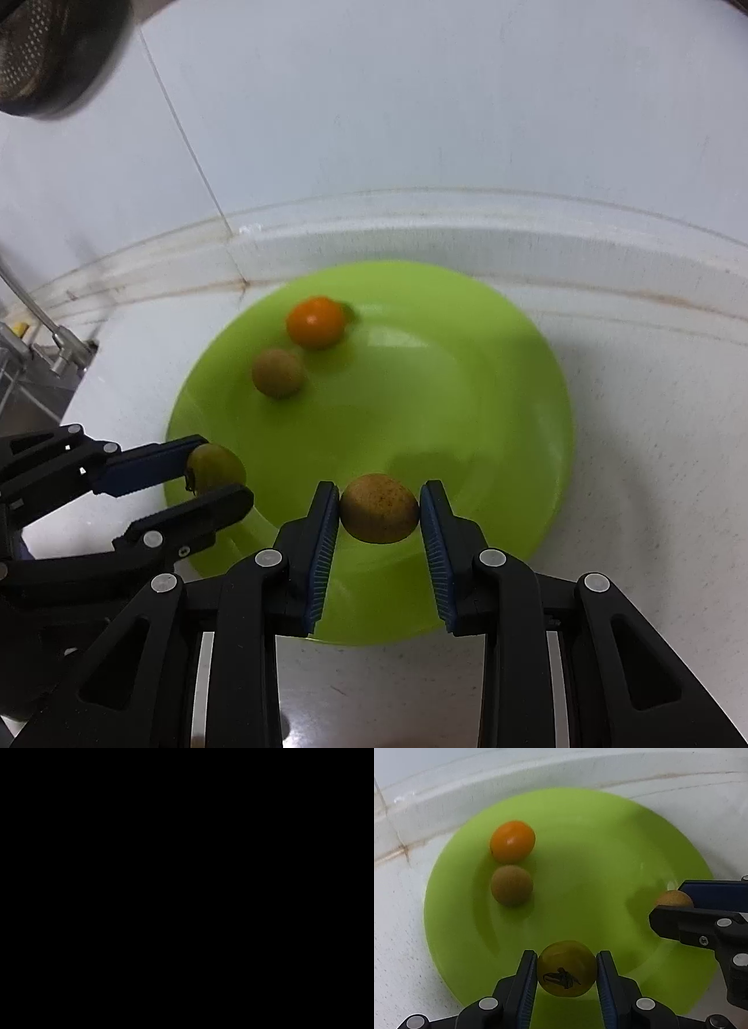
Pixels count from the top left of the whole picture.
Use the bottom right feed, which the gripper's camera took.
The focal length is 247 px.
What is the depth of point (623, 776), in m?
0.270
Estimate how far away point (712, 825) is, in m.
0.253
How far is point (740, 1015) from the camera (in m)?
0.135
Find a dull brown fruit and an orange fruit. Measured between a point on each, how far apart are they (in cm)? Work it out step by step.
Dull brown fruit: at (511, 885), depth ≈ 15.6 cm
Orange fruit: at (512, 840), depth ≈ 17.3 cm
Difference across the image ≈ 3.3 cm
Depth difference = 17.3 - 15.6 = 1.7 cm
Straight-line distance = √(difference across the image² + depth difference²) = √(3.3² + 1.7²) = 3.7 cm
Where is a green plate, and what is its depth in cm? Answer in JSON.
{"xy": [609, 831], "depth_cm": 21.3}
